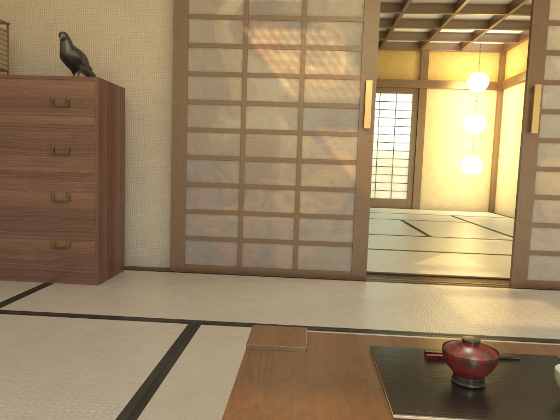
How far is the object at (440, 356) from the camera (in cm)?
102.3
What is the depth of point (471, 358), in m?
0.854
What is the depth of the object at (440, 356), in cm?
101.0
